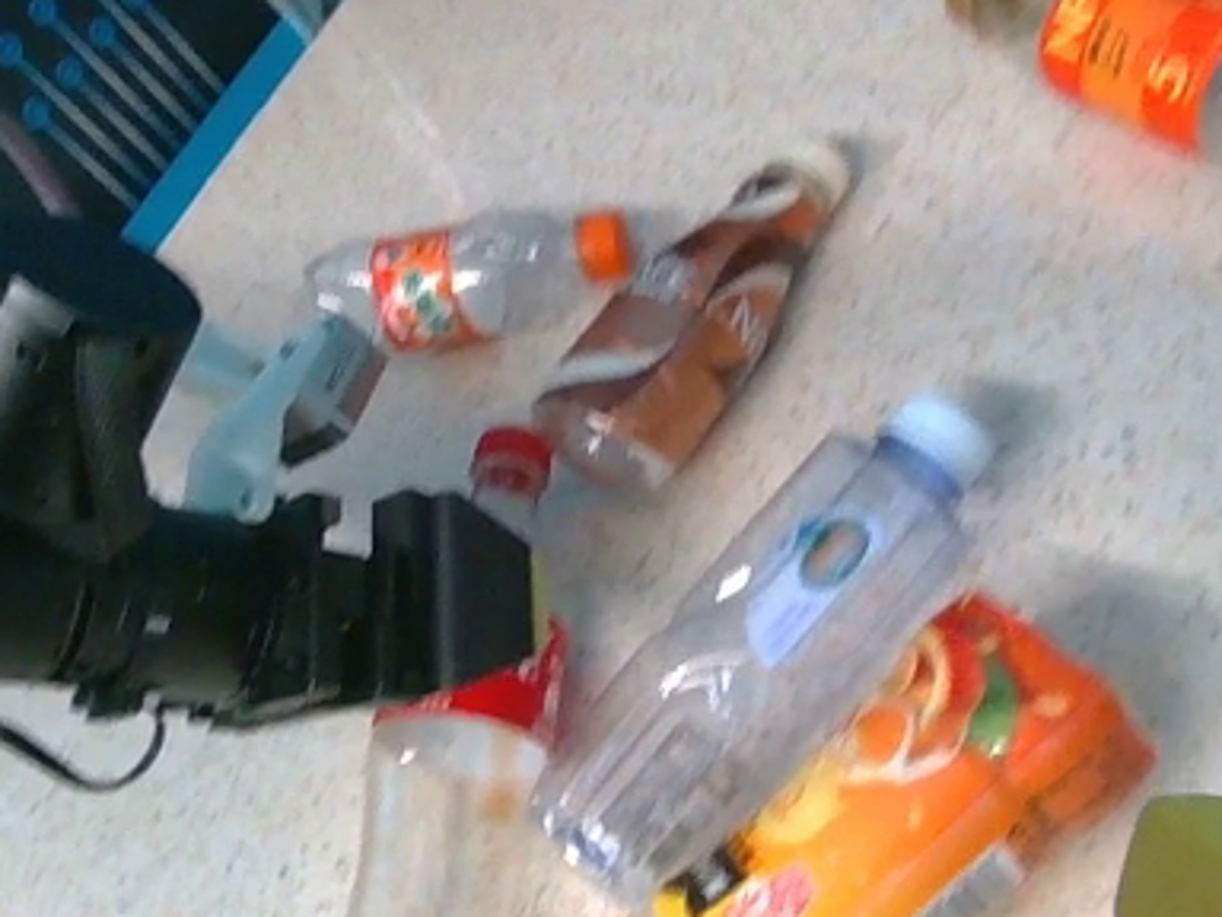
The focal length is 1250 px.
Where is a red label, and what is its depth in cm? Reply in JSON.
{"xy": [1144, 27], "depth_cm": 40.9}
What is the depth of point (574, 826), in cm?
36.1
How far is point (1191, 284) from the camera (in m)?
0.411
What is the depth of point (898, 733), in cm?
31.5
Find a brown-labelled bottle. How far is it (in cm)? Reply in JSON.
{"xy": [653, 370], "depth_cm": 44.3}
